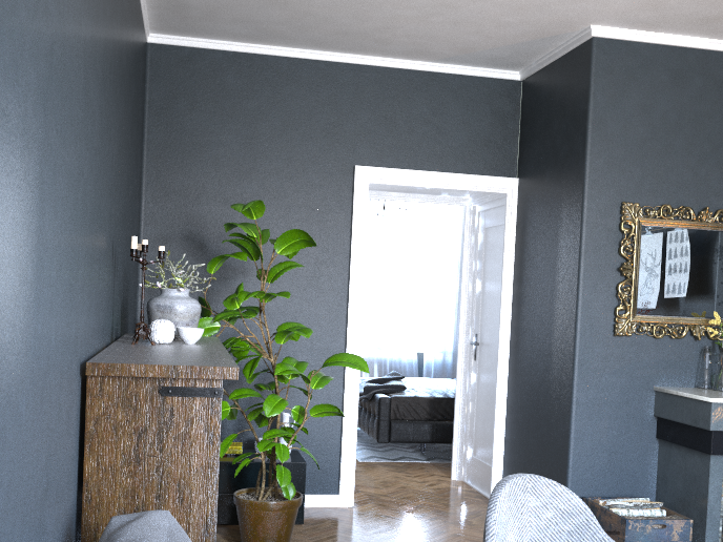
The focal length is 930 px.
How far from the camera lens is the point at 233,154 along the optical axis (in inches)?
240

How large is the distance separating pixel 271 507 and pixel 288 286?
173 cm

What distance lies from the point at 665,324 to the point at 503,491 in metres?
2.64

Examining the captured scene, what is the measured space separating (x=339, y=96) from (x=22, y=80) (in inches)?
182

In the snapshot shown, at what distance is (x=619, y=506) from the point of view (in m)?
4.98

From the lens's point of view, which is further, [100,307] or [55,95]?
[100,307]

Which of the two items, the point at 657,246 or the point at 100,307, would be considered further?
the point at 657,246

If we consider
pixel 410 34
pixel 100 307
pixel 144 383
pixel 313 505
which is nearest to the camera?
pixel 144 383

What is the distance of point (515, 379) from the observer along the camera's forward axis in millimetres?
6224

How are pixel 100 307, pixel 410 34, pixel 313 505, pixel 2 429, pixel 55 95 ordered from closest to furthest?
pixel 2 429
pixel 55 95
pixel 100 307
pixel 410 34
pixel 313 505

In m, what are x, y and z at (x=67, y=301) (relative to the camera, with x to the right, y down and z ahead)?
(-0.77, 0.08, 2.45)

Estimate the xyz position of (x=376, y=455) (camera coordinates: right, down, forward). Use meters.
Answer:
(0.14, 1.65, 8.27)

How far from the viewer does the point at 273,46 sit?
20.1 ft

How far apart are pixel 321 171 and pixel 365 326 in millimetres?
4825

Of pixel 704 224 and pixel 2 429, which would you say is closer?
pixel 2 429

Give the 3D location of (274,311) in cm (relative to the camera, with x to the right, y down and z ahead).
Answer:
(-57, 27, 612)

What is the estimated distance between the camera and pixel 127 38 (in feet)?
14.1

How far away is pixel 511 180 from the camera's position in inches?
252

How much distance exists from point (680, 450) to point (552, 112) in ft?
7.25

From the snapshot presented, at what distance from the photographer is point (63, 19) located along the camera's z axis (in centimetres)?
220

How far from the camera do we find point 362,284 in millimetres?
6214

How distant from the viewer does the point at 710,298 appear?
544cm

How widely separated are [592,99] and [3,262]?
434 cm
